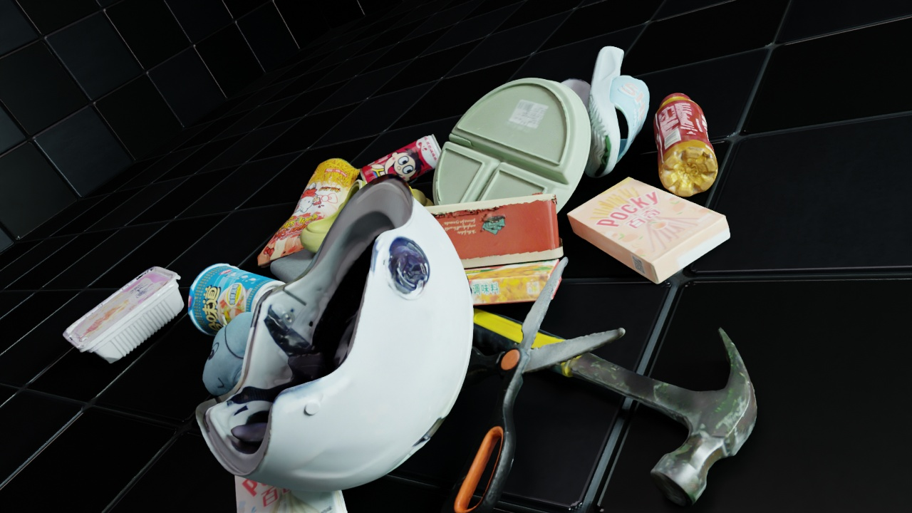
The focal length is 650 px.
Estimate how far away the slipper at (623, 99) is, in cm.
82.6
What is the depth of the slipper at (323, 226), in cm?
88.5
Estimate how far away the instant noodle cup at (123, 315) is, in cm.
102.1
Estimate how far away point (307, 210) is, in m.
1.024
